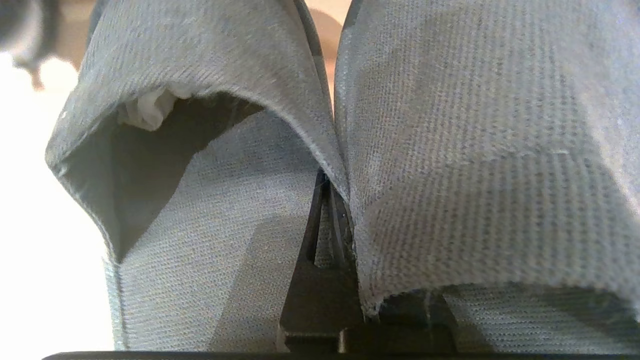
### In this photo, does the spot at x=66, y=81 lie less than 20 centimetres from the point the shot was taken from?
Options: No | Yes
No

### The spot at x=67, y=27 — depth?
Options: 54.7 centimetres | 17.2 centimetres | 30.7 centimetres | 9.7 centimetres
30.7 centimetres

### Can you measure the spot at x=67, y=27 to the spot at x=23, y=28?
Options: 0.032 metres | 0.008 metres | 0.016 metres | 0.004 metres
0.032 metres

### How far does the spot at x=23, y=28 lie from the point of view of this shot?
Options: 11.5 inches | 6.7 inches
11.5 inches

